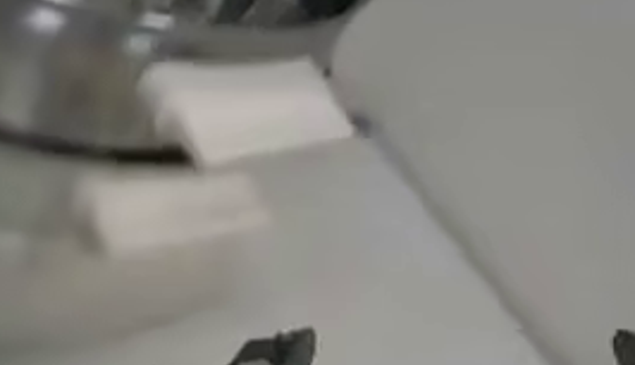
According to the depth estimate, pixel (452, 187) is 61 cm from the camera.
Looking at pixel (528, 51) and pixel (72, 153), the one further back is pixel (528, 51).
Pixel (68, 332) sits 42 cm from the camera.
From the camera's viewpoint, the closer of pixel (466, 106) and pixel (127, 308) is pixel (127, 308).
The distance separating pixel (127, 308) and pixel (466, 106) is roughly 34 cm.
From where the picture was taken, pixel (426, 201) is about 59 cm away.
